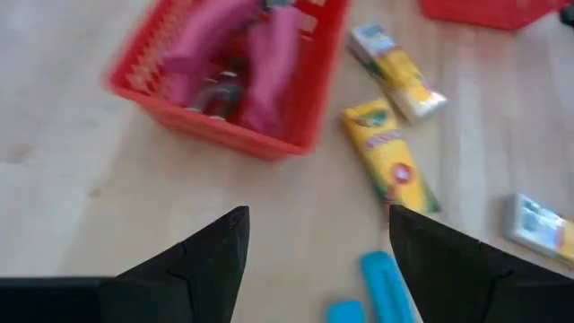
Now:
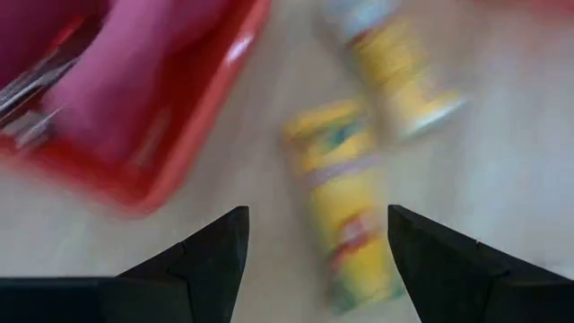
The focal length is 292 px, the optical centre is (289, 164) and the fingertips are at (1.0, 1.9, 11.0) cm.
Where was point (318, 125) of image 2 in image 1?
[368, 110]
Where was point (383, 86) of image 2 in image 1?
[398, 87]
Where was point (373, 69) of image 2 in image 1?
[388, 77]
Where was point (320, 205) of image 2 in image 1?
[375, 159]
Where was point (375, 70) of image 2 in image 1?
[391, 77]
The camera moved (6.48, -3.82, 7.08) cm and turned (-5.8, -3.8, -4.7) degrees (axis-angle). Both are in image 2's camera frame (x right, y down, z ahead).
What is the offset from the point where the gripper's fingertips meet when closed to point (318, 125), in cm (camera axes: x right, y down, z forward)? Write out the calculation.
Same point in image 1: (368, 110)
Lens distortion: small
Corrected for the turn = (368, 110) rotated by (5.8, 3.8, 4.7) degrees = (397, 85)
Disparity in x = 397 - 318 = 79 px
Pixels from centre = 397 - 289 = 108 px
Depth = (focal length * move right - pixels from centre * move ahead) / disparity = (292 * 6.48 - 108 * 7.08) / 79 = (1892.16 - 764.64) / 79 = 1127.52 / 79 = 14.3 cm
Right of the camera = (x - centre x) * depth / focal length = (318 - 289) * 14.3 / 292 = 1.4 cm
Down from the camera = (y - centre y) * depth / focal length = (125 - 164) * 14.3 / 292 = -1.9 cm
Offset = (right, down, depth) - fingertips = (1.4, -1.9, 14.3) - (1.0, 1.9, 11.0) = (0.4, -3.8, 3.3) cm
Between the fingers? no
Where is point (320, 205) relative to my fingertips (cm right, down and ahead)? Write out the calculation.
Same point in image 1: (375, 159)
Lens distortion: small
Corrected for the turn = (375, 159) rotated by (5.8, 3.8, 4.7) degrees = (398, 137)
Disparity in x = 398 - 320 = 78 px
Pixels from centre = 398 - 289 = 109 px
Depth = (focal length * move right - pixels from centre * move ahead) / disparity = (292 * 6.48 - 109 * 7.08) / 78 = (1892.16 - 771.72) / 78 = 1120.44 / 78 = 14.4 cm
Right of the camera = (x - centre x) * depth / focal length = (320 - 289) * 14.4 / 292 = 1.5 cm
Down from the camera = (y - centre y) * depth / focal length = (205 - 164) * 14.4 / 292 = 2.0 cm
Offset = (right, down, depth) - fingertips = (1.5, 2.0, 14.4) - (1.0, 1.9, 11.0) = (0.5, 0.1, 3.4) cm
Between the fingers? no
